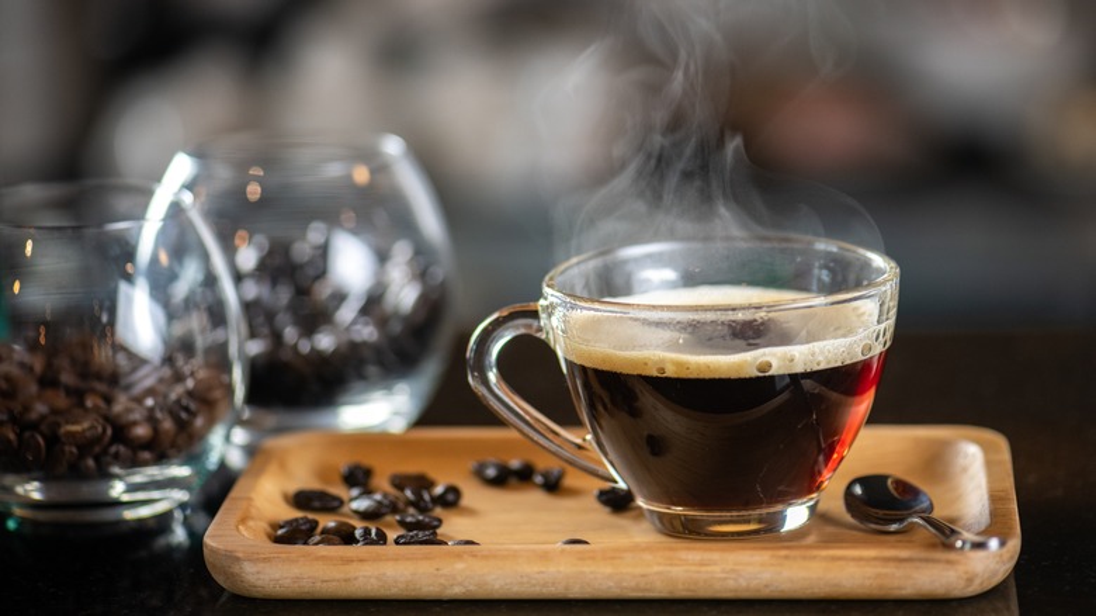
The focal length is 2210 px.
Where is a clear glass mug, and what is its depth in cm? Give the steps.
Position in the image: (704, 371)
Opposite edges: (472, 384), (881, 363)
Apparent size = √((881 - 472)² + (384 - 363)²) = 410 px
True size ≈ 9.7 cm
Depth = focal length · true size / apparent size = 2210 · 9.7 / 410 = 52.3 cm
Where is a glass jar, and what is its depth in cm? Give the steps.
Position in the image: (330, 277)
Opposite edges: (280, 137), (384, 429)
Apparent size = √((384 - 280)² + (429 - 137)²) = 310 px
True size ≈ 9.2 cm
Depth = focal length · true size / apparent size = 2210 · 9.2 / 310 = 65.6 cm
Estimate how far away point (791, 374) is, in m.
0.512
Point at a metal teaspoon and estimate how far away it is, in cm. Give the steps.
Position in the image: (905, 509)
Opposite edges: (845, 488), (999, 547)
Apparent size = √((999 - 845)² + (547 - 488)²) = 165 px
True size ≈ 4.0 cm
Depth = focal length · true size / apparent size = 2210 · 4.0 / 165 = 53.6 cm
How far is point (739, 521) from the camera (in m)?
0.527
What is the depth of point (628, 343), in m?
0.520
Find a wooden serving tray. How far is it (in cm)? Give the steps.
Position in the image: (614, 537)
Opposite edges: (210, 526), (1019, 526)
Apparent size = 1019 - 210 = 809 px
True size ≈ 18.7 cm
Depth = focal length · true size / apparent size = 2210 · 18.7 / 809 = 51.1 cm
